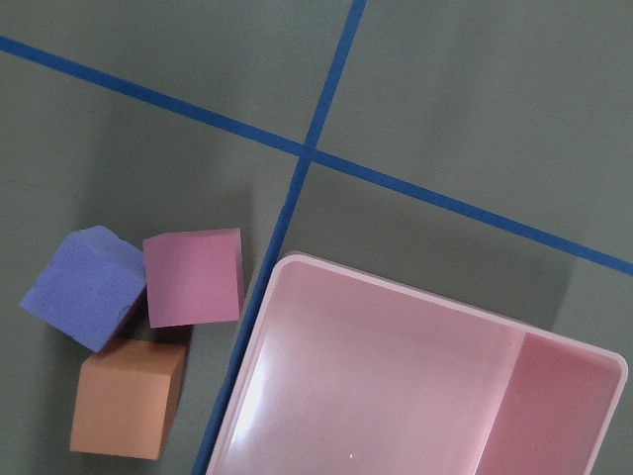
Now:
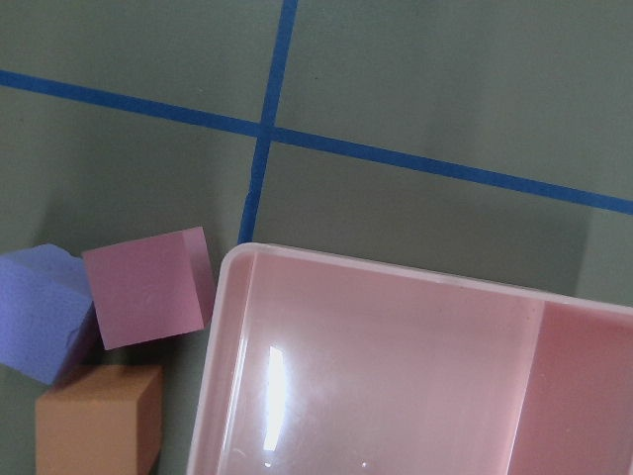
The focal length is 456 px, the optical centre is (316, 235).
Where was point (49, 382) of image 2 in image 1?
[97, 350]
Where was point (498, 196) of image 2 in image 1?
[499, 236]
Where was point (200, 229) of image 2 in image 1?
[238, 230]
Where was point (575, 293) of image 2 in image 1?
[552, 329]
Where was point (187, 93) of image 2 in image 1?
[244, 109]
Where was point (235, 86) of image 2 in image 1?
[287, 109]
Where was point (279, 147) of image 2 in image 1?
[317, 168]
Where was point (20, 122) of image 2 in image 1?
[90, 113]
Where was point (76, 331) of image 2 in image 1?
[127, 307]
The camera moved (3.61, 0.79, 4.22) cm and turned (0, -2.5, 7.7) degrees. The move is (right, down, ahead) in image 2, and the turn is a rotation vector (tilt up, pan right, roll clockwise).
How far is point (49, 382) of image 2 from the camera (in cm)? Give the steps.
Match in image 1: (97, 350)
Lens distortion: small
With the camera's turn undone = (97, 350) rotated by (0, 2.5, -7.7) degrees = (138, 374)
Disparity in x = 138 - 49 = 89 px
Pixels from centre = 138 - 316 = -178 px
Depth = (focal length · move right - pixels from centre · move ahead) / disparity = (456 · 3.61 - (-178) · 4.22) / 89 = (1646.16 - (-751.16)) / 89 = 2397.32 / 89 = 26.9 cm
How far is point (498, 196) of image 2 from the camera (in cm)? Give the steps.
Match in image 1: (499, 236)
Lens distortion: small
With the camera's turn undone = (499, 236) rotated by (0, 2.5, -7.7) degrees = (521, 210)
Disparity in x = 521 - 498 = 23 px
Pixels from centre = 521 - 316 = 205 px
Depth = (focal length · move right - pixels from centre · move ahead) / disparity = (456 · 3.61 - 205 · 4.22) / 23 = (1646.16 - 865.1) / 23 = 781.06 / 23 = 34.0 cm
